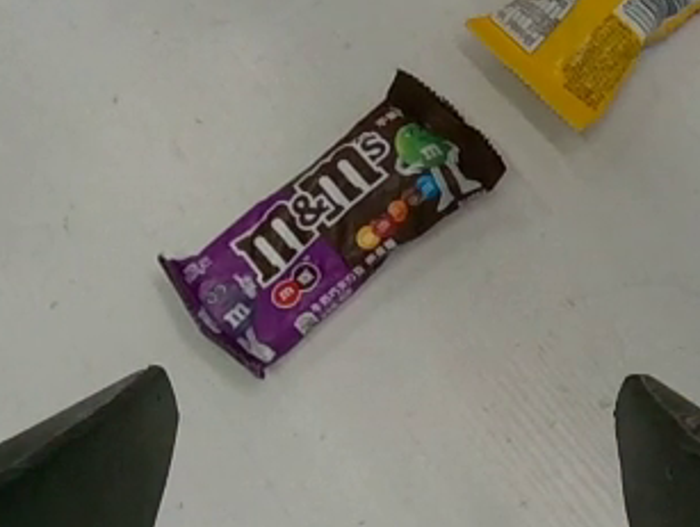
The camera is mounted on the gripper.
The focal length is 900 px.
(1) Depth to the surface at (479,226), please.
(1) 105 centimeters (2) 73 centimeters (3) 51 centimeters (4) 35 centimeters
Solution: 4
(2) Work out how far the surface at (660,74) is from the camera's viewpoint.
(1) 4 centimeters (2) 36 centimeters (3) 8 centimeters (4) 17 centimeters
Solution: 2
(3) Calculate the distance from the surface at (242,261) to the surface at (197,500).
(1) 15 centimeters (2) 24 centimeters (3) 38 centimeters (4) 9 centimeters
Solution: 4
(4) Checking: how far is the surface at (304,5) from my camera right now?
(1) 39 centimeters (2) 19 centimeters
Solution: 1
(5) Guess how far the surface at (242,261) is from the lens.
(1) 64 centimeters (2) 35 centimeters (3) 223 centimeters (4) 120 centimeters
Solution: 2
